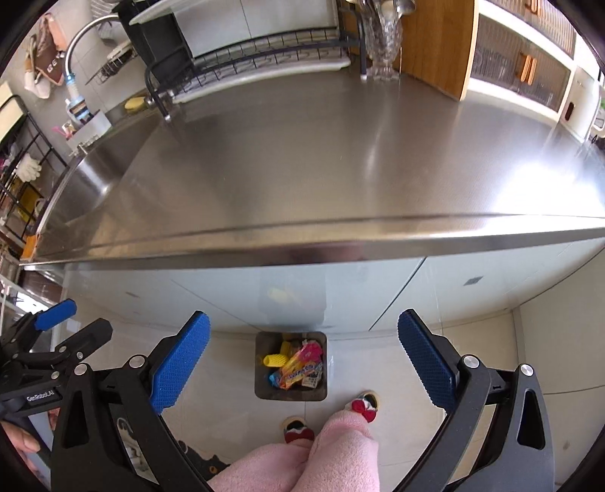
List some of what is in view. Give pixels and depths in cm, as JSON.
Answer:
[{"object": "bare steel counter", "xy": [321, 159], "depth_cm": 22.9}]

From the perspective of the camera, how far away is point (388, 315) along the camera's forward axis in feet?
1.811

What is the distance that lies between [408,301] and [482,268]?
17.6cm

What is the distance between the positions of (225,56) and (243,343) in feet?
3.412

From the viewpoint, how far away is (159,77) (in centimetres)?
32.2

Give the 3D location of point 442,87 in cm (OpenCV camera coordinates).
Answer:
(24.9, -28.6, 28.2)

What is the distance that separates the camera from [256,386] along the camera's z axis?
0.537 metres

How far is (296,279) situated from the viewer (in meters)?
0.311

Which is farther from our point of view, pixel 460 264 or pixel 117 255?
pixel 460 264

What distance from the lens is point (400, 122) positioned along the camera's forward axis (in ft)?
0.816

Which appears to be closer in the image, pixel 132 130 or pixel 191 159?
pixel 191 159

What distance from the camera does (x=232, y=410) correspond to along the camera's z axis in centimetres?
78.7

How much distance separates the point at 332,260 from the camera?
20.1cm

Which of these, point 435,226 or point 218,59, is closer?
point 435,226

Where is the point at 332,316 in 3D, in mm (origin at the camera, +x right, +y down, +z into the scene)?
(71, 156, 526)

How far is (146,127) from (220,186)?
570 millimetres

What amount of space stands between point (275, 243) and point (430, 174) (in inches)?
6.61

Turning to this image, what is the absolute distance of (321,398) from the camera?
512mm
